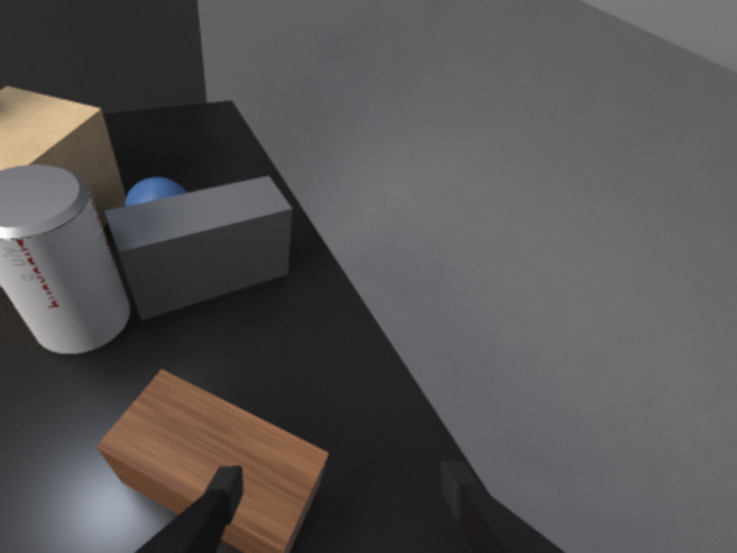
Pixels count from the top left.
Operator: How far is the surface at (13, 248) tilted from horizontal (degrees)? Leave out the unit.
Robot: 90
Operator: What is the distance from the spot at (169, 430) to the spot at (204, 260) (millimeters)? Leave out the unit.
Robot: 138
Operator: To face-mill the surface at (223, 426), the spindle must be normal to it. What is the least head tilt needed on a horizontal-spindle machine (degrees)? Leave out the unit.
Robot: 90
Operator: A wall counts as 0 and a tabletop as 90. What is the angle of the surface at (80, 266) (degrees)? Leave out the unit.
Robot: 0
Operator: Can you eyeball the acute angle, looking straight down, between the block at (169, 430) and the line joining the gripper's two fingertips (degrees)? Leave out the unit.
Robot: 25
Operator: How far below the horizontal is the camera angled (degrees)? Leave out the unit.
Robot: 46
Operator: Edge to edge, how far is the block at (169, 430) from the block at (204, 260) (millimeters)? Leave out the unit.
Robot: 85
